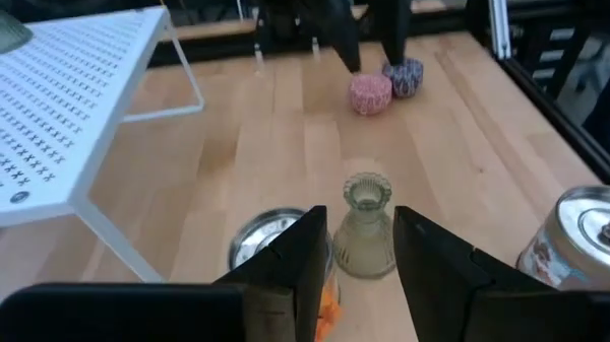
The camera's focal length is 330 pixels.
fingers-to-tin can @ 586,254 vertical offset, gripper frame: Down 8 cm.
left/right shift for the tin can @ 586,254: Right 17 cm.
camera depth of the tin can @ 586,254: 23 cm.
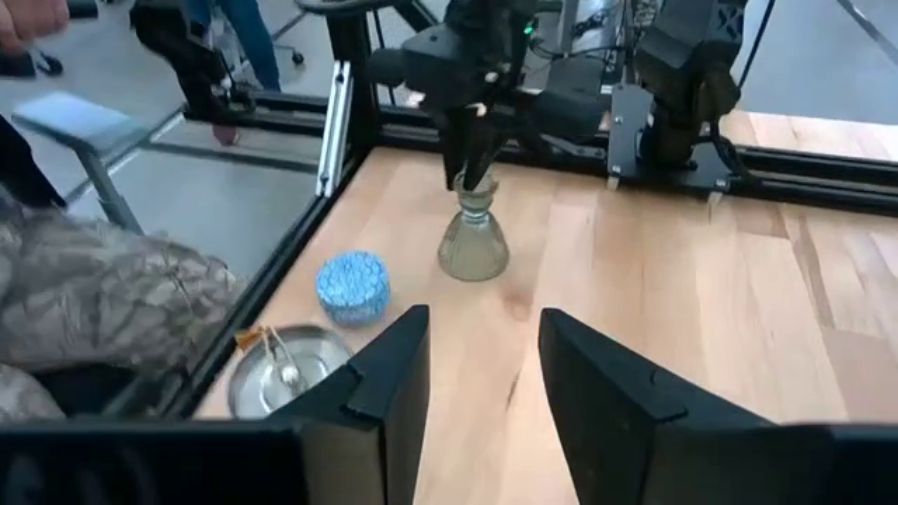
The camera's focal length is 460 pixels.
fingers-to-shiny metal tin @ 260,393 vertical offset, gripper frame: Down 11 cm.
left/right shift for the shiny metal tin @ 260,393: Left 12 cm.
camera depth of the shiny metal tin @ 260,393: 26 cm.
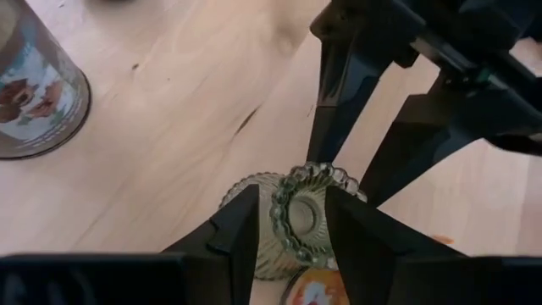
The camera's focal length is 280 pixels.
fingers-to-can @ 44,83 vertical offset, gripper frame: Up 4 cm.
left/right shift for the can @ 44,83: Left 12 cm.
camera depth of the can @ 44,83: 13 cm.
